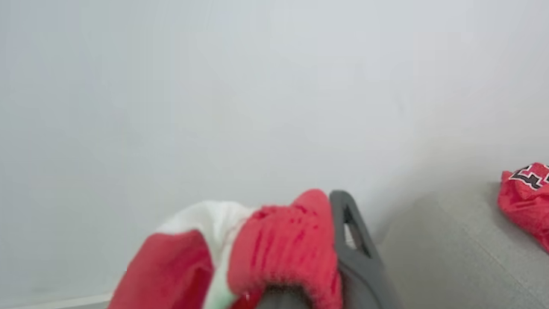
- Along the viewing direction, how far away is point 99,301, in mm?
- about 622 millimeters
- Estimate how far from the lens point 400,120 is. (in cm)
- about 66.0 centimeters
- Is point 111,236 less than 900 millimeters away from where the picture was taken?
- yes
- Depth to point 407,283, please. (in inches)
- about 23.2 inches
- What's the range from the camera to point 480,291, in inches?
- about 18.5 inches
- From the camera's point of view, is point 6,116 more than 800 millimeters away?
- no
